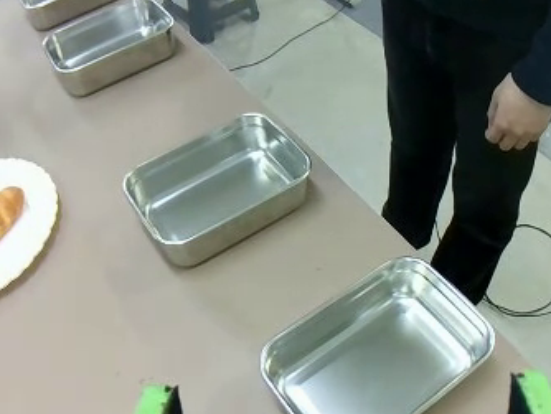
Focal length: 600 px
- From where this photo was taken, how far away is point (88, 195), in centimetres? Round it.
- The depth is 70 cm.
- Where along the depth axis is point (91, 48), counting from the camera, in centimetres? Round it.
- Approximately 90 cm.
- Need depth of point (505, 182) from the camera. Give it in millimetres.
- That's 1030 mm.
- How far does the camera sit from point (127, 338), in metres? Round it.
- Somewhere near 0.57 m.
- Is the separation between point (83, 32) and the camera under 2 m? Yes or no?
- yes
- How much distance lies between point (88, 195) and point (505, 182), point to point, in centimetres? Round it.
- They're about 73 cm apart.
